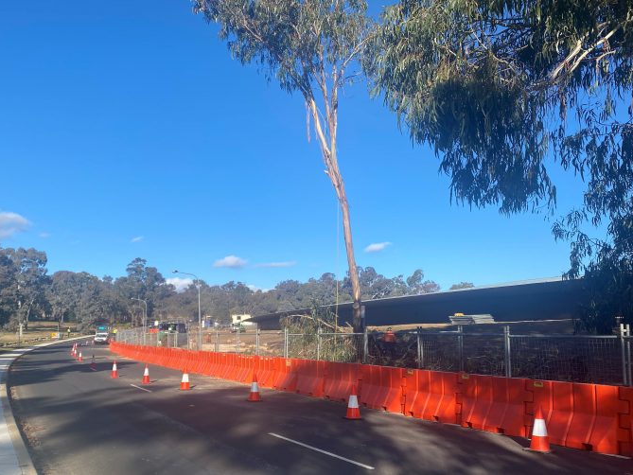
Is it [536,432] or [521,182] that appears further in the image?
[521,182]

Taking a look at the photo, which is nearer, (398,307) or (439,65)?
(439,65)

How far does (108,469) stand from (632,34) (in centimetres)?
1253

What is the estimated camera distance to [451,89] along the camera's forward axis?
45.5 feet

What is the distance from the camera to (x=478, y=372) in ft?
62.4

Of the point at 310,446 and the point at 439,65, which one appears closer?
the point at 310,446

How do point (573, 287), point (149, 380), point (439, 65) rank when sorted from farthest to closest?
point (573, 287) → point (149, 380) → point (439, 65)

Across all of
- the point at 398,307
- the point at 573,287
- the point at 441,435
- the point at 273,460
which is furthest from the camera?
the point at 398,307

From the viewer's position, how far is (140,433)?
11840mm

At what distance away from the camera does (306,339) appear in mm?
26996

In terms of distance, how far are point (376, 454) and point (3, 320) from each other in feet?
139

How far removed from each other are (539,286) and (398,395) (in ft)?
96.1

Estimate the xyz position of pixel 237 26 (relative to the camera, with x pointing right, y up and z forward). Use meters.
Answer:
(-3.31, 8.76, 25.63)

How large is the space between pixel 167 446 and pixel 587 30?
11.3 meters

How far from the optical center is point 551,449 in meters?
10.0

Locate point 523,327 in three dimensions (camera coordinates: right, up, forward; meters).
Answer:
(13.31, -5.81, 39.90)

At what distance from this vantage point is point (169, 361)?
1321 inches

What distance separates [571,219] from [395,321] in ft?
150

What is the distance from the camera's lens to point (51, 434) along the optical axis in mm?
12096

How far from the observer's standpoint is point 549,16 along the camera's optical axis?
1214cm

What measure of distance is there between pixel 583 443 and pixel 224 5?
21.2 meters

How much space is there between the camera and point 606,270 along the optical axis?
52.4ft

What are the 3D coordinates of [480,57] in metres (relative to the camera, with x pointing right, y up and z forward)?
(3.79, 4.18, 14.37)
